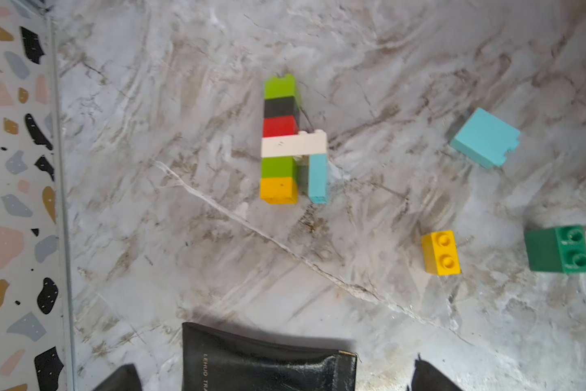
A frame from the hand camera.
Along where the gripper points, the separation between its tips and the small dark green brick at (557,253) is 10.9cm.
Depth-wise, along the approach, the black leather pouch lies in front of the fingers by 10.3cm.
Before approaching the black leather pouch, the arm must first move 0.3cm right and 16.1cm down.
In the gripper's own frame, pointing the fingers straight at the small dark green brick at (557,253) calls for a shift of 21.0cm right and 2.3cm down.
